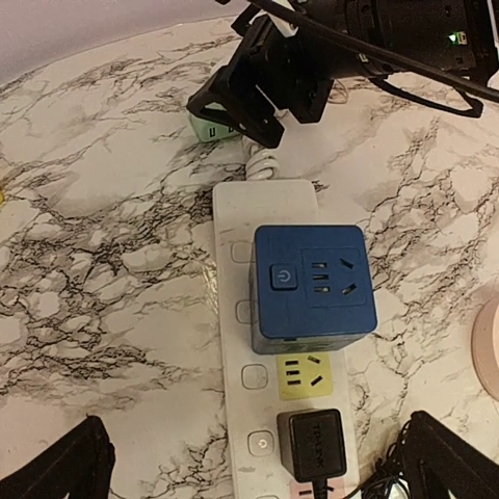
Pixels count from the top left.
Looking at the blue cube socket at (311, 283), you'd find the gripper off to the left in this shot.
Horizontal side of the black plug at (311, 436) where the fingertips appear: left
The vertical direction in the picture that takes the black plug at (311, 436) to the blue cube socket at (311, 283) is up.
